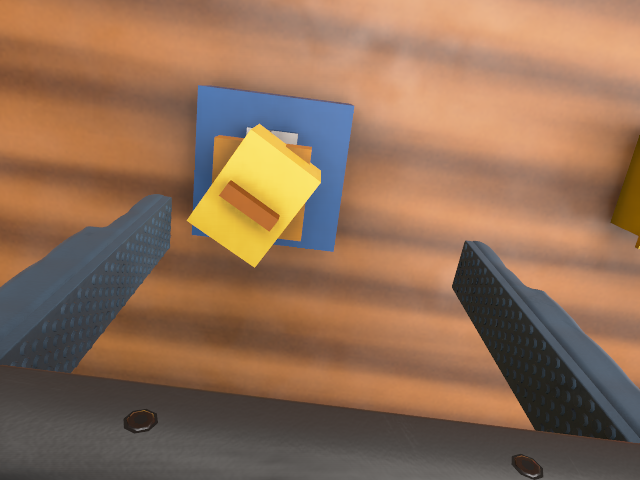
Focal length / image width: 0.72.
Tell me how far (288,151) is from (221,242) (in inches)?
1.86

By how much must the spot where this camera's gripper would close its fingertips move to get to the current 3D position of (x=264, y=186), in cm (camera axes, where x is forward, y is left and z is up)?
(-2.1, 2.1, 2.3)

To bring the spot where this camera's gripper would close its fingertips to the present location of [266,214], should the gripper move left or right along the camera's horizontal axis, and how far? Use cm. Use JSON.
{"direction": "left", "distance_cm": 2.0}

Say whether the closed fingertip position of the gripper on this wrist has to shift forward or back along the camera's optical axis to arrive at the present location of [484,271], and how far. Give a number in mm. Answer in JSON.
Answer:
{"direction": "back", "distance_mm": 28}

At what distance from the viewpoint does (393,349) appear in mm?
319

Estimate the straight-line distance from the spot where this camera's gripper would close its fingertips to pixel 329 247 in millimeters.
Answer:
56

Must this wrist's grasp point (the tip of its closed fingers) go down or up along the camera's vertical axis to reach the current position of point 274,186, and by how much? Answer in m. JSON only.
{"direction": "up", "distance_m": 0.023}

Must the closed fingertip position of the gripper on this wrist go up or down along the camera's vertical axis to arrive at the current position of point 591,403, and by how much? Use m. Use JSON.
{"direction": "down", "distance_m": 0.037}

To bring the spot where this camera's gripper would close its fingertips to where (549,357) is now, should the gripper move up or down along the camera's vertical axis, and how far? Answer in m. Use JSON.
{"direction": "down", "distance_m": 0.031}

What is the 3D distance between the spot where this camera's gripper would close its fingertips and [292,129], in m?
0.07

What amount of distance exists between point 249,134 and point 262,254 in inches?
1.94

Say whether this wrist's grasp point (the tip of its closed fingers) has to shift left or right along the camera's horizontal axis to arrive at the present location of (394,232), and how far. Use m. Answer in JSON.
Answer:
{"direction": "right", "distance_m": 0.048}

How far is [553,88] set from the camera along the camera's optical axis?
0.27 meters

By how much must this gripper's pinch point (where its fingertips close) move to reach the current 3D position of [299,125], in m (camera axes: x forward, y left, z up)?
(0.035, 0.009, 0.061)

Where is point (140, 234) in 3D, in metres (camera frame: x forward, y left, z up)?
(0.163, 0.063, 0.002)

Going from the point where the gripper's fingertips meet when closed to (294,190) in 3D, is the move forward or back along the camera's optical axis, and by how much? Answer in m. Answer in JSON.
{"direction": "back", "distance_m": 0.021}

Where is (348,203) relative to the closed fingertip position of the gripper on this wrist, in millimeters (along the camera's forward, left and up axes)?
(79, -19, 24)

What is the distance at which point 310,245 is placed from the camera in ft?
0.86

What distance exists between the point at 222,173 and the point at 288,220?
32mm

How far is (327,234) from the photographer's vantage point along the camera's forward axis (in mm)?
262
